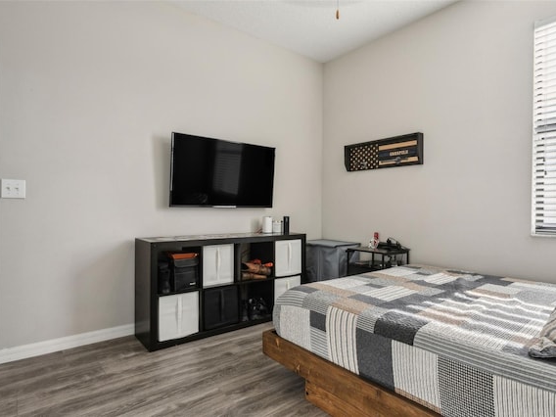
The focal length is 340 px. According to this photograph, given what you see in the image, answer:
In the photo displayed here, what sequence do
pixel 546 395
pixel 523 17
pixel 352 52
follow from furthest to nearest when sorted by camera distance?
pixel 352 52
pixel 523 17
pixel 546 395

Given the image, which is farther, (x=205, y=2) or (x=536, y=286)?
(x=205, y=2)

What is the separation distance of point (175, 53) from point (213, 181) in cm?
118

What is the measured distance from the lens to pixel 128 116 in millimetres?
2819

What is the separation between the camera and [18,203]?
2362mm

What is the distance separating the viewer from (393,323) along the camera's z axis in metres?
1.46

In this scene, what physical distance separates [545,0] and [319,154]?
242 cm

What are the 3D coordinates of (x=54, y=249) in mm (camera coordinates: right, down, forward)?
(-1619, 294, 2497)

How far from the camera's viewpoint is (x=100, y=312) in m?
2.69

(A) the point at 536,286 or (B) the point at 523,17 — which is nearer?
(A) the point at 536,286

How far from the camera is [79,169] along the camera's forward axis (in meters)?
2.60

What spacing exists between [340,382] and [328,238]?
259cm

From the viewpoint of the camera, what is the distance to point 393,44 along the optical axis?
3385 mm

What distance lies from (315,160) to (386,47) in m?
1.42

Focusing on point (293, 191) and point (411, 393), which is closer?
point (411, 393)

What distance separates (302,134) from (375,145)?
903 mm

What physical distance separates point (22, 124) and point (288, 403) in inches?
98.2

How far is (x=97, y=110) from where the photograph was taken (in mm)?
2682

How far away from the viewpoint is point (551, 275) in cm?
233

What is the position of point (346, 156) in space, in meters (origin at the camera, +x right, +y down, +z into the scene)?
(0.77, -0.59, 3.82)

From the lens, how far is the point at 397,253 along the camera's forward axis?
3101 millimetres

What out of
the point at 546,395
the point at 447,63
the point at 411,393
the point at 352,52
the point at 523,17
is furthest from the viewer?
the point at 352,52

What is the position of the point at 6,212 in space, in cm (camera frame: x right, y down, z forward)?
(-182, 3, 232)
